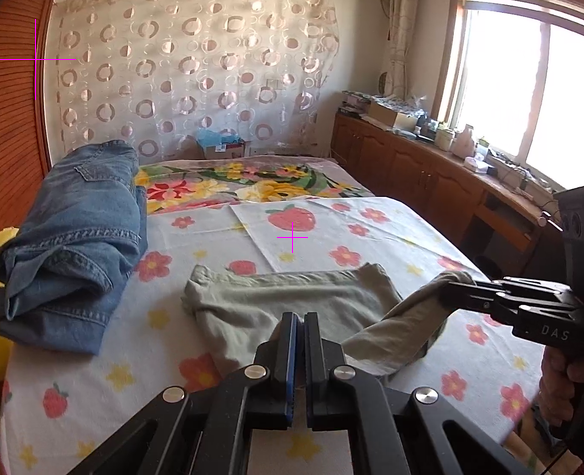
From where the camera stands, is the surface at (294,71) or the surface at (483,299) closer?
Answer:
I'd say the surface at (483,299).
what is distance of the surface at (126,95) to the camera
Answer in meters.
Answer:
It's roughly 1.44 m from the lens.
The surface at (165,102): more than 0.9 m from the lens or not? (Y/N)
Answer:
Y
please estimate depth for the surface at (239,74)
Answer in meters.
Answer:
About 1.71 m from the camera.
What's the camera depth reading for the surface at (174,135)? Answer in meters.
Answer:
1.77 m or so.
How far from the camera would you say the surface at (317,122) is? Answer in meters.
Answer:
Close to 2.14 m.
